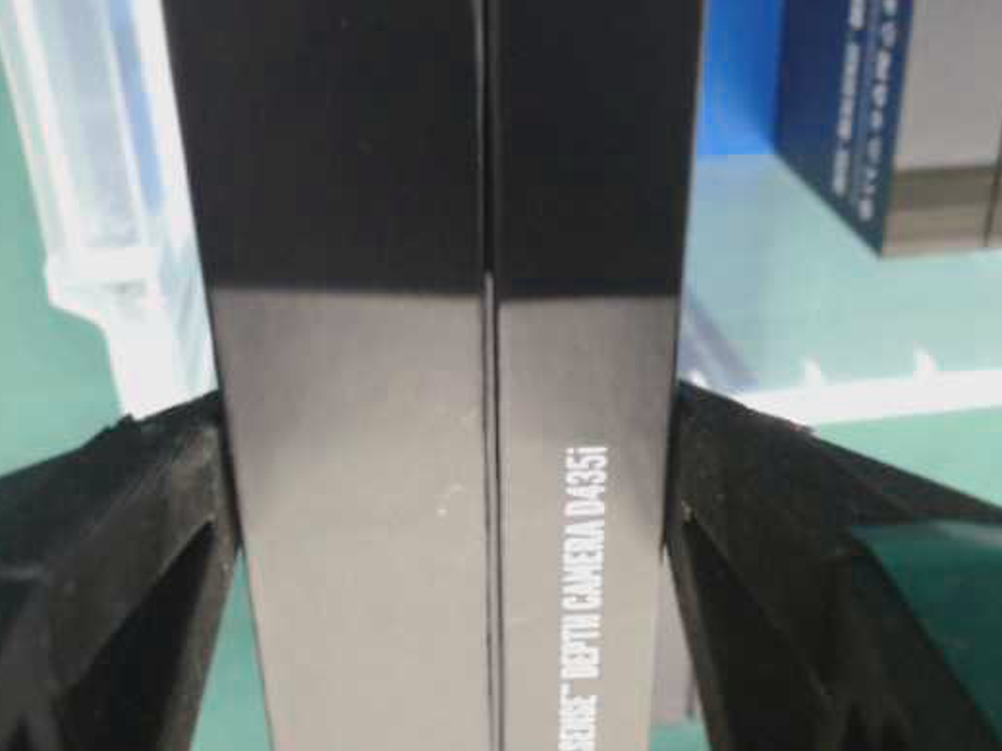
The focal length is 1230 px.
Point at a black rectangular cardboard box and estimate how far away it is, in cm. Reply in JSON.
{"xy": [327, 27], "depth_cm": 12.6}
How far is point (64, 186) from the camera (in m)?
0.267
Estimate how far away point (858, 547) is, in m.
0.102
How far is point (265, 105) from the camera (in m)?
0.130
